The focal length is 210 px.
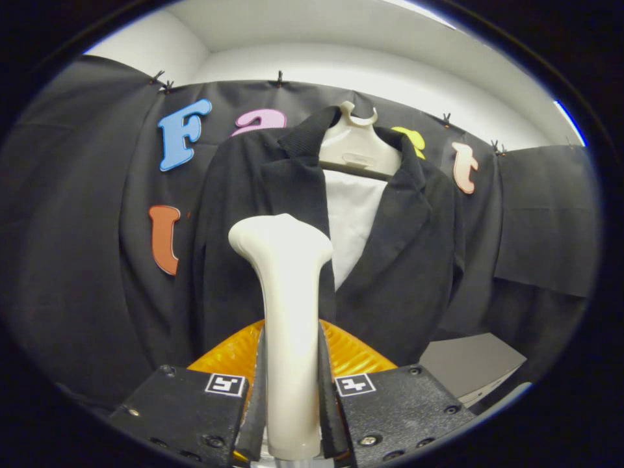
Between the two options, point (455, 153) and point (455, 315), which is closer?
point (455, 153)

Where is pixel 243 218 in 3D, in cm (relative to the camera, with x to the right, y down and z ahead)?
(-7.9, -2.1, 23.6)

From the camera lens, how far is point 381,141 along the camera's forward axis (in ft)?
0.959

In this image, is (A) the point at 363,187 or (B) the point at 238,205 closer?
(B) the point at 238,205

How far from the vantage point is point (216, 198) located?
247 millimetres

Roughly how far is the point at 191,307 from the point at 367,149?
0.360 m

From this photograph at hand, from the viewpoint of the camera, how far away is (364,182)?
26.3cm

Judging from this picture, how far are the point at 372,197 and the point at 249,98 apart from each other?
770 mm

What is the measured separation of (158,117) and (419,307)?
3.681ft

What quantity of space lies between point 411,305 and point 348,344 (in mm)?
197

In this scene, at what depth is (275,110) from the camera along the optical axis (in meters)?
0.667

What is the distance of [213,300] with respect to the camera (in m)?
0.230

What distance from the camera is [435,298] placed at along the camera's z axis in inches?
10.31

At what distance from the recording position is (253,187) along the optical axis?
24.2 cm

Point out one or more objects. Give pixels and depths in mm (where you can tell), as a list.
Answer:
- black jacket [394,260]: 241 mm
- pale hanger [358,151]
- garment steamer [288,292]: 123 mm
- white panel [351,221]: 258 mm

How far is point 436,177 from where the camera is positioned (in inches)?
11.47

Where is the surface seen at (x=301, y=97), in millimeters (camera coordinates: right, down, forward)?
(-26, -624, 678)

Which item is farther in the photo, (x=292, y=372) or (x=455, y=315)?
(x=455, y=315)
